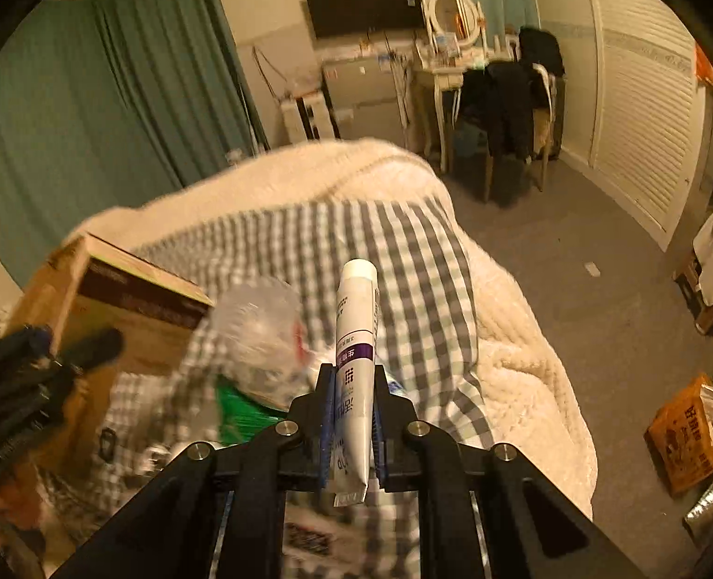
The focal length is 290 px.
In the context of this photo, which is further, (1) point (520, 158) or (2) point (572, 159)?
(2) point (572, 159)

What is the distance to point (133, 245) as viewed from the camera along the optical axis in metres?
0.469

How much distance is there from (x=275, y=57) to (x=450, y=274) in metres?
2.057

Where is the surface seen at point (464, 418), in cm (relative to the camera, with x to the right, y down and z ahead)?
(6.9, 8.1, 16.0)

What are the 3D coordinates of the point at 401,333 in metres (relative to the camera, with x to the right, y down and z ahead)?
(0.037, 0.035, 0.230)

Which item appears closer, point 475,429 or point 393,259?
point 475,429

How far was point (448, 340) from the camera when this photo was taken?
0.674 feet

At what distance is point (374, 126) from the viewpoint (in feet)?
5.128

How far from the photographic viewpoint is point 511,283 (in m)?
0.278

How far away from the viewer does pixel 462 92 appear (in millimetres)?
1190

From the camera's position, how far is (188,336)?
0.611 feet

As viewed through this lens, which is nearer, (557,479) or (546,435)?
(557,479)

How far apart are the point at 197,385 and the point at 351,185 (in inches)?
13.20

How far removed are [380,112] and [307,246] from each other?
1596 millimetres

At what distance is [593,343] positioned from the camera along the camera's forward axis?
777mm

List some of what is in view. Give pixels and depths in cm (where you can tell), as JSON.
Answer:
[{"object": "purple band", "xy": [356, 349]}, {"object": "green packet", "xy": [240, 415], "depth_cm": 18.3}]

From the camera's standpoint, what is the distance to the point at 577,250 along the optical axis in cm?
106.8

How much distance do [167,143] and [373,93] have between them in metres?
1.610
